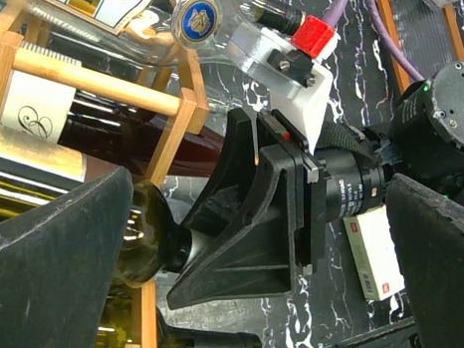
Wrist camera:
> Is the red wine bottle at (38, 113) positioned to the left or right of the gripper in this frame?
Left, as far as I can tell.
> Please estimate how far the red wine bottle at (38, 113) lies ahead of the gripper tips along its pointing axis. Answer in centimetres.
About 9.8 centimetres along the axis.
